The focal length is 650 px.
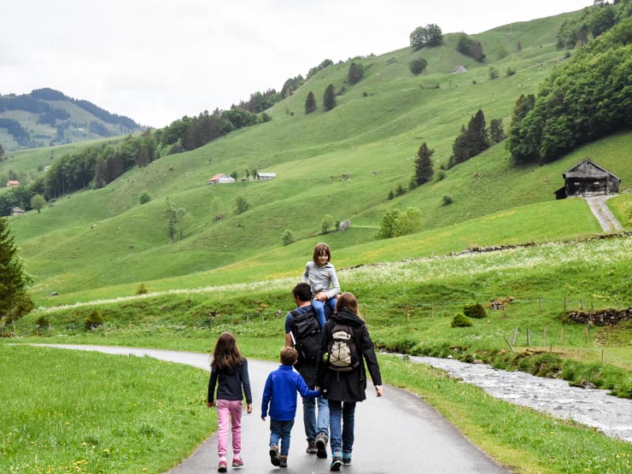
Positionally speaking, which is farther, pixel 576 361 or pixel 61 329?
pixel 61 329

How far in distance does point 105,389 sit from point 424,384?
35.6ft

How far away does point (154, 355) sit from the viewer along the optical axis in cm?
3527

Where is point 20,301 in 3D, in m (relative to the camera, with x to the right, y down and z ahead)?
(-27.46, 6.04, 61.21)

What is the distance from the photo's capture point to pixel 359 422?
16.0 m

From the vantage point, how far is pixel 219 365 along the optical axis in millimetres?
11734

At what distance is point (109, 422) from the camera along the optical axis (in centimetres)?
1436

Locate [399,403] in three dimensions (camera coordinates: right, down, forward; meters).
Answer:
(2.46, 4.91, 19.31)

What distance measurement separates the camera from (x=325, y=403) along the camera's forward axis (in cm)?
1200

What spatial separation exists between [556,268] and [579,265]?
5.71 ft

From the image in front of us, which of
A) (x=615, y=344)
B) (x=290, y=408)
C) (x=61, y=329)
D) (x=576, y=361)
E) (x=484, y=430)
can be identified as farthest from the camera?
(x=61, y=329)

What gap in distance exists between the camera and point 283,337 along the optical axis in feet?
149

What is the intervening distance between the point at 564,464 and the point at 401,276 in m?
47.1

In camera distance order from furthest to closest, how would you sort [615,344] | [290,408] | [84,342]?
1. [84,342]
2. [615,344]
3. [290,408]

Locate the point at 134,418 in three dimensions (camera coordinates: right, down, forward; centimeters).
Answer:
(-416, 417, 1506)

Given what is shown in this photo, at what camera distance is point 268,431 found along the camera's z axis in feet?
48.4

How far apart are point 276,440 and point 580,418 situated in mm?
12531

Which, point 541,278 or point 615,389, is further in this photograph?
point 541,278

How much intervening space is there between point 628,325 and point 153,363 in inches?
1082

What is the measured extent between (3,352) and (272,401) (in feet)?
82.2

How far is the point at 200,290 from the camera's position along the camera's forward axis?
226ft

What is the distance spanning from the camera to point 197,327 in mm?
55204

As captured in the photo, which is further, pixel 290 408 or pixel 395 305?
pixel 395 305
